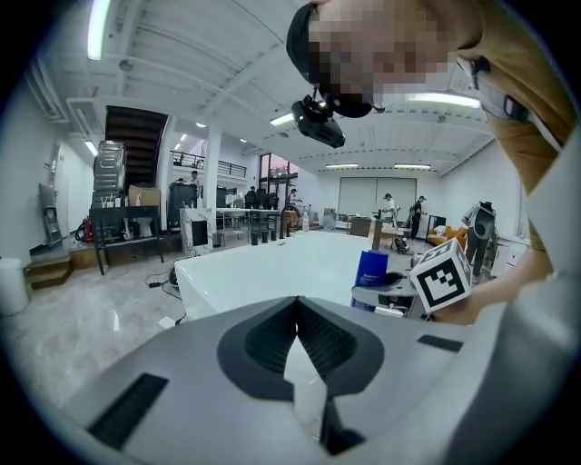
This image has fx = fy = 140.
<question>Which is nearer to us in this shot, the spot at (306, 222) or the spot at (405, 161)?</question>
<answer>It's the spot at (306, 222).</answer>
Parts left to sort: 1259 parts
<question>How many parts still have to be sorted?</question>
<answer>There are 1259 parts left to sort.</answer>
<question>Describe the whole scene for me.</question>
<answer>This is a wide fisheye view of a bright, white-walled workshop or lab with a large white table in the middle. Someone in a tan top leans in from the right with a cube bearing a black-and-white marker close to their arm, and a blue object stands on the table. Other people, desks and equipment can be seen further back, and dark gripper fingers are at the bottom.</answer>
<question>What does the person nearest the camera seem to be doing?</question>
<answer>They seem to be leaning over the table and handling a gripper that has a black-and-white marker cube on it.</answer>
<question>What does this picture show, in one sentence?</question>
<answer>It shows a gripper's view across a white table in a large, bright room, with a person leaning in from the right and more people in the background.</answer>
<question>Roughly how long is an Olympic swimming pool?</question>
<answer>50 metres</answer>
